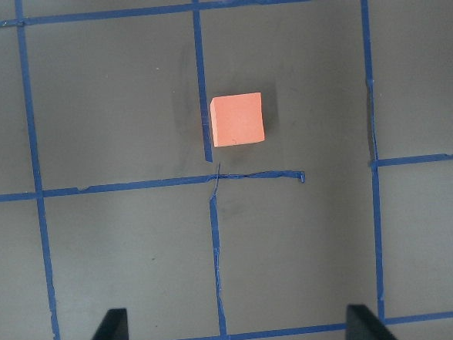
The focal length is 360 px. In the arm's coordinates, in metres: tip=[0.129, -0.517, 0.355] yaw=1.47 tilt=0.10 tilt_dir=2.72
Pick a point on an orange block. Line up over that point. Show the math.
Orange block: at (236, 113)
Spot straight below the gripper: (211, 224)
Offset right in the image ≈ 0.032 m
Offset up in the image ≈ 0.146 m
Image right, in the arm's axes = (cos(yaw), sin(yaw)) = (cos(1.47), sin(1.47)) = (0.101, 0.995)
Image up, in the arm's axes = (-sin(yaw), cos(yaw)) = (-0.995, 0.101)
Move = offset right · image right + offset up · image up = 0.032 · (0.101, 0.995) + 0.146 · (-0.995, 0.101) = (-0.142, 0.047) m
New position = tip + move = (0.129, -0.517) + (-0.142, 0.047) = (-0.013, -0.470) m
Length of the move = √((-0.142)² + 0.047²) = 0.150 m
Lined up to begin with (within 0.02 m)? 0.150 ≥ 0.02, so no
